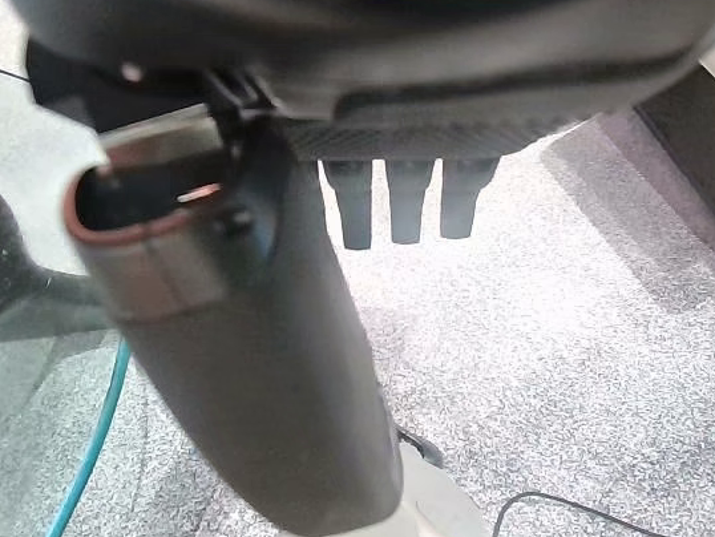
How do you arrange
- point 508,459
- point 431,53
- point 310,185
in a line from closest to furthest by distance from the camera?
point 431,53, point 310,185, point 508,459

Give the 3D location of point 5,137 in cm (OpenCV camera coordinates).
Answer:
(-62.0, -23.1, 73.3)

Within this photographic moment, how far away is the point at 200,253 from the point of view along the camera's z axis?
61mm

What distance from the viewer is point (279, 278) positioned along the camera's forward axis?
0.07 m

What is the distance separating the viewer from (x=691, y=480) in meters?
0.53

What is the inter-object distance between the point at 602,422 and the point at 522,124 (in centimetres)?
62.6

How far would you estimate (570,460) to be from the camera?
0.54m

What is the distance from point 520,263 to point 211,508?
22.01 inches

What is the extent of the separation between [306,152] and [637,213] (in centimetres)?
73.3

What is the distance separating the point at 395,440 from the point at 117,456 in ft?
2.01

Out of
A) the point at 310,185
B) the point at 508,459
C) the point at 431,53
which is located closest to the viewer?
the point at 431,53

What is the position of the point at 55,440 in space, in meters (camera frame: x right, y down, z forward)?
(-0.421, 0.240, 0.578)

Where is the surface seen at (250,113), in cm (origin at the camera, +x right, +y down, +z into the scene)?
(-1.6, -2.4, 6.2)

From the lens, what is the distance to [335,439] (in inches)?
3.38

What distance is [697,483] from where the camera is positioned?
1.723 ft

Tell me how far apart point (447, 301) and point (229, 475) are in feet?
1.78

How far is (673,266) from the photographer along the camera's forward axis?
0.61 meters

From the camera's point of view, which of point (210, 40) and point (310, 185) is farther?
point (310, 185)

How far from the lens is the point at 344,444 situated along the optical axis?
0.09 meters

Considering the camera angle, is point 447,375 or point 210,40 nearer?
point 210,40

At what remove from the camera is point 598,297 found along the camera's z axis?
0.60 meters

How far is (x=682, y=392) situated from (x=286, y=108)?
71.4 cm
